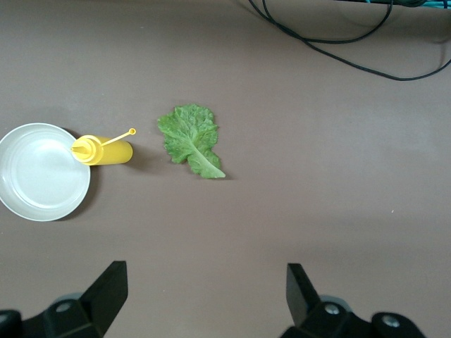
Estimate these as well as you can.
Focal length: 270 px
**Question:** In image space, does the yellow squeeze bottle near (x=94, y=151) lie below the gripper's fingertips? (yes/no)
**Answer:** no

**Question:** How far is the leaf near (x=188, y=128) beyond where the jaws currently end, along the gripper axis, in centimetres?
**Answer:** about 39.5 cm

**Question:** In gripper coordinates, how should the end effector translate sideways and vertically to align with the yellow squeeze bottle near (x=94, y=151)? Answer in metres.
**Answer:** 0.189 m to the left / 0.059 m up

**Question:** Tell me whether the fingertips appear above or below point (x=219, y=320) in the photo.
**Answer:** above

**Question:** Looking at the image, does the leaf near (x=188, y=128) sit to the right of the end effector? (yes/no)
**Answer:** no

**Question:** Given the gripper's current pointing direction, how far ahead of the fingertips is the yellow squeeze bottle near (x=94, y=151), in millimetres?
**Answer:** about 261 mm

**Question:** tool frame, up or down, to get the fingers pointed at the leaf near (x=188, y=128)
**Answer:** up

